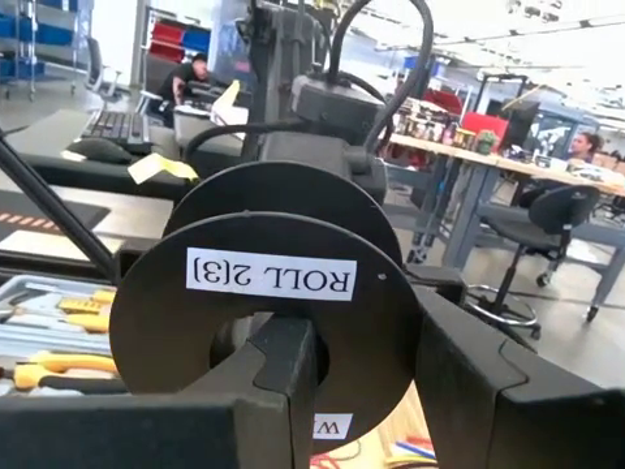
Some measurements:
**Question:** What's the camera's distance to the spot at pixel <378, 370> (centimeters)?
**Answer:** 9.5 centimetres.

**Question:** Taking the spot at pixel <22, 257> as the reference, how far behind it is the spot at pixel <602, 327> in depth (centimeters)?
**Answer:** The spot at pixel <602, 327> is 241.6 centimetres farther back.

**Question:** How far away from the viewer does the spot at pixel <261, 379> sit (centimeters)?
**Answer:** Roughly 6.1 centimetres.

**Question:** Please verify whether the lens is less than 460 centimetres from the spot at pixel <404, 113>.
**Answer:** Yes

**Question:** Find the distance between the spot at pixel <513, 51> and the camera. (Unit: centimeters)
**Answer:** Roughly 457.2 centimetres.

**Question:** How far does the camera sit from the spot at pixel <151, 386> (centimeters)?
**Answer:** I'd estimate 9.6 centimetres.

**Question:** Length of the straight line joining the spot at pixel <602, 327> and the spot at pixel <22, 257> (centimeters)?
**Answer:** The distance is about 357.8 centimetres.

